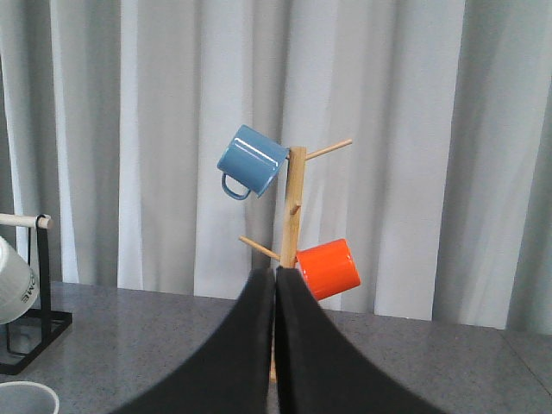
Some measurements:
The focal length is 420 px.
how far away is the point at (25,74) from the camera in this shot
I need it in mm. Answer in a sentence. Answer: The distance from the camera to the point at (25,74) comes out to 707 millimeters.
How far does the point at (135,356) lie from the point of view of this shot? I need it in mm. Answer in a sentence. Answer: From the lens, the point at (135,356) is about 568 millimeters away.
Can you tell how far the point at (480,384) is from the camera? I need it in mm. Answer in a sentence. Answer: The image puts the point at (480,384) at a depth of 558 millimeters.
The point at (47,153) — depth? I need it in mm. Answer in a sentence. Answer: Relative to the camera, the point at (47,153) sits at a depth of 747 millimeters.
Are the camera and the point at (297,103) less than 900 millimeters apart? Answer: yes
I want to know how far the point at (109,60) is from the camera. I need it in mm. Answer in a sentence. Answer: The camera sees the point at (109,60) at a depth of 701 millimeters.
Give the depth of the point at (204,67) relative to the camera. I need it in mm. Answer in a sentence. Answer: The distance from the camera to the point at (204,67) is 676 millimeters.
